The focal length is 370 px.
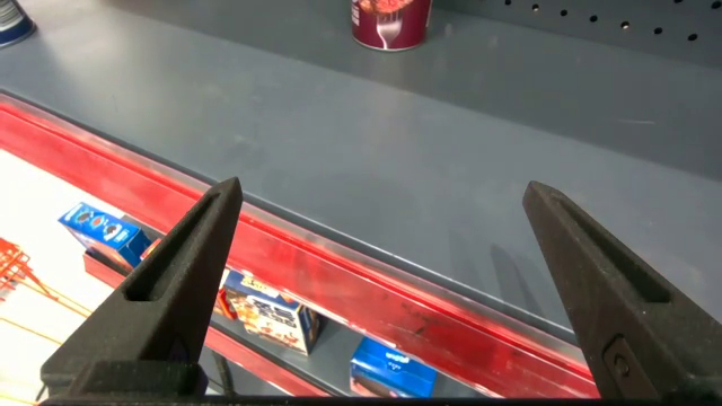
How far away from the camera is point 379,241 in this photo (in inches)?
7.10

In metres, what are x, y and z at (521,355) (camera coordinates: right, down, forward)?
(0.070, 0.066, 0.157)

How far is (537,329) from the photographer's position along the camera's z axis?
155mm

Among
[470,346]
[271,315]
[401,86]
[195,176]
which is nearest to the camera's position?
[470,346]

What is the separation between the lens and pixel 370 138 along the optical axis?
0.23m

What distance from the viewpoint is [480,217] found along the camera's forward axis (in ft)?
0.63

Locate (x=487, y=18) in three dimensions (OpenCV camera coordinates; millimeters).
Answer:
(125, -178, 356)

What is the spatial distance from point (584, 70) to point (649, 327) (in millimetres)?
270

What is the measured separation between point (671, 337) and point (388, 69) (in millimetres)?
248

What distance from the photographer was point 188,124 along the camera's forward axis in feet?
0.77

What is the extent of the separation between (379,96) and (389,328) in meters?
0.15

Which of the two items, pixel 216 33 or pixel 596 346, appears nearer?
pixel 596 346

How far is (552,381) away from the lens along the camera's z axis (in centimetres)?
15.7

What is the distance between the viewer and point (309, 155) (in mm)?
219

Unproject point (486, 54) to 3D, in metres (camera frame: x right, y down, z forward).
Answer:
(0.102, -0.117, 0.293)

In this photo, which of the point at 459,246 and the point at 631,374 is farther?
the point at 459,246

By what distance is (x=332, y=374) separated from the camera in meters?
0.50

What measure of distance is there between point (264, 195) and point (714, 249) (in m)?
0.23

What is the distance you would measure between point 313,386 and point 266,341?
9.1 centimetres

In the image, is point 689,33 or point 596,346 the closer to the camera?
point 596,346

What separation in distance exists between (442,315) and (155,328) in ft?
0.41

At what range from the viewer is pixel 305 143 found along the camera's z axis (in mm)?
226

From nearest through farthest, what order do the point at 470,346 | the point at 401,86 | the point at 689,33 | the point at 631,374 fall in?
1. the point at 631,374
2. the point at 470,346
3. the point at 401,86
4. the point at 689,33
